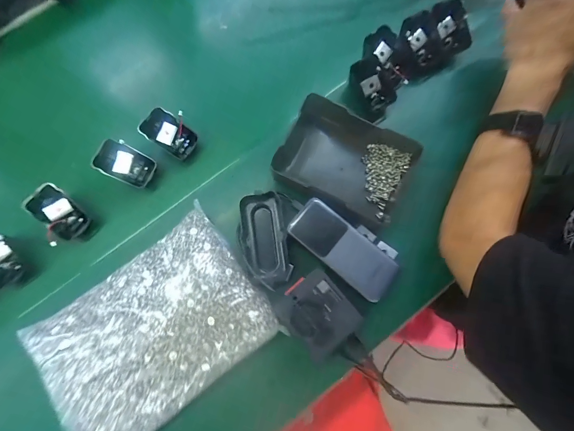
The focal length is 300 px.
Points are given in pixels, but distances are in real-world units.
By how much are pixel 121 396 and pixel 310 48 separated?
34.24 inches

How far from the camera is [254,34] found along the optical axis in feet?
2.554

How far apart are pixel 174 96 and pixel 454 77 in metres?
0.772

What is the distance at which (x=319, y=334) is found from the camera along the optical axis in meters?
0.321

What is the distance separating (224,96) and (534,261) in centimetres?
89.8

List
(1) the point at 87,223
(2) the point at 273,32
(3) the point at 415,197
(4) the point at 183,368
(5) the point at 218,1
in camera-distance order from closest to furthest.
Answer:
(4) the point at 183,368, (1) the point at 87,223, (3) the point at 415,197, (5) the point at 218,1, (2) the point at 273,32

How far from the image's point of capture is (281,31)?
0.785m

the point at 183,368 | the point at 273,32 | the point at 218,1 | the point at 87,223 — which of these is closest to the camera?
the point at 183,368

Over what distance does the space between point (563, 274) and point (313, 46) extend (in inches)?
31.53

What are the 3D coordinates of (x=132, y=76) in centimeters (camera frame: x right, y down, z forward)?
(-40.9, -36.8, 81.4)

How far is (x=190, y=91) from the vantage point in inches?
36.06

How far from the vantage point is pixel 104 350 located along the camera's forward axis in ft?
1.075

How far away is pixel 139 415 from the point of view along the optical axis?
326 mm

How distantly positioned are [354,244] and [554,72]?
312mm

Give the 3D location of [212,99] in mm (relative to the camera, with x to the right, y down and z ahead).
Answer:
(-231, -361, 949)

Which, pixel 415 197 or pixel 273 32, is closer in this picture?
pixel 415 197

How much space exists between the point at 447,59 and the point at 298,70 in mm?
553

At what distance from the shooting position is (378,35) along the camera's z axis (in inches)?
16.20

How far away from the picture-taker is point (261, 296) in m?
0.350

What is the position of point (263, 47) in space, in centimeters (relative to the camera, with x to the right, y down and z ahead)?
(-6.4, -45.5, 82.7)

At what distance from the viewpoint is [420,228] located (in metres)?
0.507

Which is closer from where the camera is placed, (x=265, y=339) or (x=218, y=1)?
(x=265, y=339)

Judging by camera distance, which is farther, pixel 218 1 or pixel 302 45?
pixel 302 45
